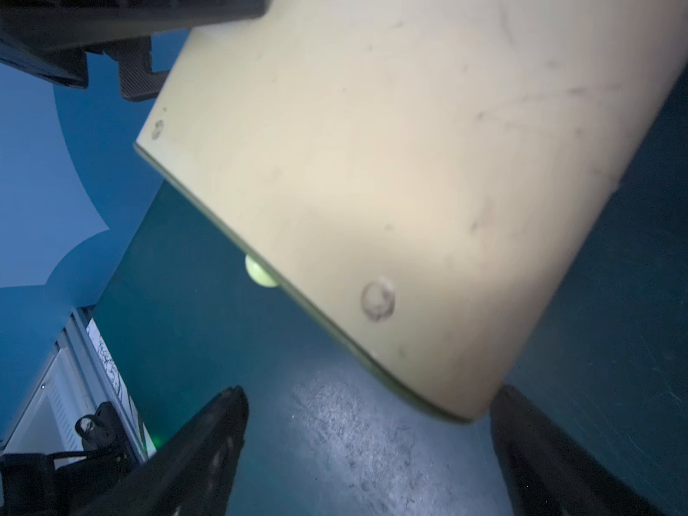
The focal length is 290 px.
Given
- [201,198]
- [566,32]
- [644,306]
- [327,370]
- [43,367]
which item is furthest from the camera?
[43,367]

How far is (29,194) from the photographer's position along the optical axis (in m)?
0.475

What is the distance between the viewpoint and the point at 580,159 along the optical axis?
2.60 inches

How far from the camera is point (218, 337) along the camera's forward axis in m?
0.406

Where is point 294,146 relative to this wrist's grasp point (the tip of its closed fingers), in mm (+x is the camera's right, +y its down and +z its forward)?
(-26, -85, 5)

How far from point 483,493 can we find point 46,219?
710 millimetres

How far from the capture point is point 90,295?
61.1cm

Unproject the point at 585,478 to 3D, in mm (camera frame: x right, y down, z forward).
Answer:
(51, 43, 60)

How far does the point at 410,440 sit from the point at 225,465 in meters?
0.226

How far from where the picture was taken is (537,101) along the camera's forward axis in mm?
69

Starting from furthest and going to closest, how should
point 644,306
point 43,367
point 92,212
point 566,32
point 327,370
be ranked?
1. point 43,367
2. point 92,212
3. point 327,370
4. point 644,306
5. point 566,32

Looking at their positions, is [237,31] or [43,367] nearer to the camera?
[237,31]

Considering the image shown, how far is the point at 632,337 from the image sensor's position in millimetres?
208

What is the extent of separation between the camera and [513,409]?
8.5 cm

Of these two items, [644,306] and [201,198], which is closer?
[201,198]

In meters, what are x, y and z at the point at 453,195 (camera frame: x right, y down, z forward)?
(0.029, -0.016, 0.075)

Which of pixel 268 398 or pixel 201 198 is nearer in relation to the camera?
pixel 201 198

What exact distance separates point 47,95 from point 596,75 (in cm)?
63.3

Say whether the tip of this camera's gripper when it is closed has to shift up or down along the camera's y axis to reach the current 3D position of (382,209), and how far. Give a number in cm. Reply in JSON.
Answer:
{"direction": "up", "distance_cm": 6.2}

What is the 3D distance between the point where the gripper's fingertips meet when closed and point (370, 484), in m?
0.235

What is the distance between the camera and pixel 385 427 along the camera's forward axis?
0.919 feet

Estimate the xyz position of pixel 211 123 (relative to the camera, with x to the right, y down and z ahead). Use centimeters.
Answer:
(-5.4, -5.2, 12.2)

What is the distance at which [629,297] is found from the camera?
0.697ft

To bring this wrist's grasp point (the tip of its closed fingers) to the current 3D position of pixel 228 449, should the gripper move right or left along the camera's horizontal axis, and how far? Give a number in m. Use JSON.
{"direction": "left", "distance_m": 0.044}

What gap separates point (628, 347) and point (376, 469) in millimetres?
231

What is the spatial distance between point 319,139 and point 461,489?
11.13 inches

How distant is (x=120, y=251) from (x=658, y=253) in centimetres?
78.3
